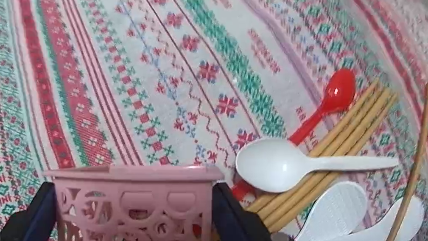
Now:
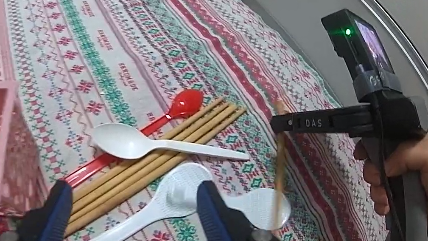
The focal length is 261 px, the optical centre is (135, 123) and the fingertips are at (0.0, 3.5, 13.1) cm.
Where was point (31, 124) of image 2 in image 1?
[140, 140]
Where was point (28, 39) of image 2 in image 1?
[106, 2]
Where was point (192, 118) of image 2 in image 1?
[348, 114]
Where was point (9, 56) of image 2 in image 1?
[84, 32]
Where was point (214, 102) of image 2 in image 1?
[369, 88]
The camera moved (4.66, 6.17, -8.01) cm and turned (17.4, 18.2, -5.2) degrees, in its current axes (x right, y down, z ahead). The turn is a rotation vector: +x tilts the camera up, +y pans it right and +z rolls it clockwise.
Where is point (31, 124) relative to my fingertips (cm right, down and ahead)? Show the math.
Match in image 1: (140, 140)
Lens distortion: small
With the camera's turn undone = (140, 140) rotated by (-17.4, -18.2, 5.2) degrees = (46, 224)
Shift in y = 224 - 124 = 100 px
Pixels from centre = 224 - 123 = 101 px
Depth = (focal length * move down - pixels from centre * move ahead) / shift = (261 * 6.17 - 101 * (-8.01)) / 100 = (1610.37 - (-809.01)) / 100 = 2419.38 / 100 = 24.2 cm
Right of the camera ~ -10.1 cm
Down from the camera ~ 0.1 cm
From the fingertips = (right, down, depth) - fingertips = (-10.1, 0.1, 24.2) - (0.0, 3.5, 13.1) = (-10.1, -3.4, 11.1) cm
Between the fingers? no
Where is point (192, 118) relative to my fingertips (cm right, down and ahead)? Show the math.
Match in image 1: (348, 114)
Lens distortion: significant, but it mostly cancels in the depth
With the camera's turn undone = (348, 114) rotated by (-17.4, -18.2, 5.2) degrees = (237, 204)
Shift in y = 204 - 118 = 86 px
Pixels from centre = 204 - 123 = 81 px
Depth = (focal length * move down - pixels from centre * move ahead) / shift = (261 * 6.17 - 81 * (-8.01)) / 86 = (1610.37 - (-648.81)) / 86 = 2259.18 / 86 = 26.3 cm
Right of the camera ~ 5.9 cm
Down from the camera ~ -0.5 cm
From the fingertips = (right, down, depth) - fingertips = (5.9, -0.5, 26.3) - (0.0, 3.5, 13.1) = (5.9, -4.0, 13.2) cm
Between the fingers? no
